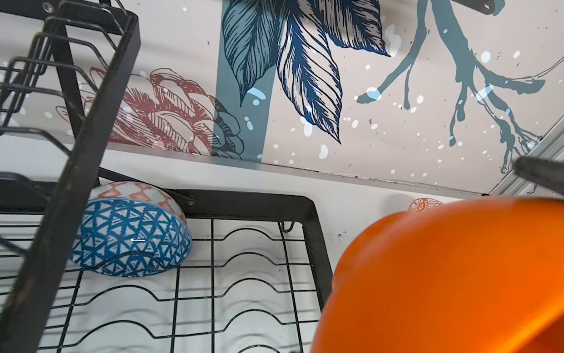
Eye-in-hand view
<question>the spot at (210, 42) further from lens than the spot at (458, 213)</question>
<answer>Yes</answer>
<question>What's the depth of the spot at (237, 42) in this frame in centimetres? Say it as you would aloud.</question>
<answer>Forty-four centimetres</answer>
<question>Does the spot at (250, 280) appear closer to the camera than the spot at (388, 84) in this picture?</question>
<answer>Yes</answer>
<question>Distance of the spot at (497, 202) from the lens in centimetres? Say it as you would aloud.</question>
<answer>Six centimetres</answer>
